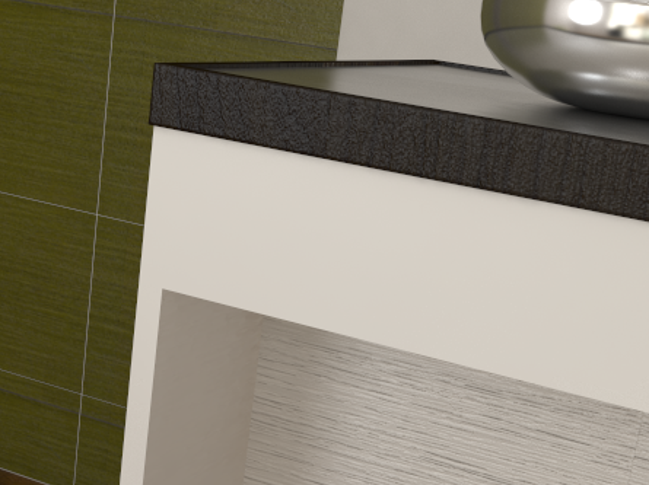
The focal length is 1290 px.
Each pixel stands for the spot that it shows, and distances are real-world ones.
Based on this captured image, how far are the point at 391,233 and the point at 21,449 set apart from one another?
2144 millimetres

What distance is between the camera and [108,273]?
9.22ft

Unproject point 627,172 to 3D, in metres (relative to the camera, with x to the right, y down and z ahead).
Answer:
(0.22, -0.05, 0.95)

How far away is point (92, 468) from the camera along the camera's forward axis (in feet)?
9.52

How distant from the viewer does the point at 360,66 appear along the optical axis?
4.79 feet

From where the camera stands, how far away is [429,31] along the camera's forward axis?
95.5 inches

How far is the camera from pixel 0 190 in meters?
2.91

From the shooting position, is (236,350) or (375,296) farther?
(236,350)

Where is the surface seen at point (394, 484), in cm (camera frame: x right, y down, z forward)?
(7, 24, 130)

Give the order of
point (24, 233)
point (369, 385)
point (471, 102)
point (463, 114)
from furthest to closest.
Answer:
point (24, 233) → point (369, 385) → point (471, 102) → point (463, 114)

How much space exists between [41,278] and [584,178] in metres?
2.10

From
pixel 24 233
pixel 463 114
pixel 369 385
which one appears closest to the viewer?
pixel 463 114

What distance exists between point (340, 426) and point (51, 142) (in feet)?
5.52

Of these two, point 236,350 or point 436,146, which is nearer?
point 436,146

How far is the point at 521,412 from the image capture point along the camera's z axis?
4.03ft

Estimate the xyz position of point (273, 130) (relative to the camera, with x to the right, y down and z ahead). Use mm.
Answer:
(-42, -92, 1069)

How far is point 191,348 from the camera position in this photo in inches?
47.8

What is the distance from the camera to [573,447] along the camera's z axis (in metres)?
1.21

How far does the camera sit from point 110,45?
2734 mm

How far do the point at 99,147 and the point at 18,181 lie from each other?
0.78 ft

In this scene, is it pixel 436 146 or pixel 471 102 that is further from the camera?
pixel 471 102

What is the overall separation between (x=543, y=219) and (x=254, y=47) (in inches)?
65.7

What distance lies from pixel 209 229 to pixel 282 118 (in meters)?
0.12
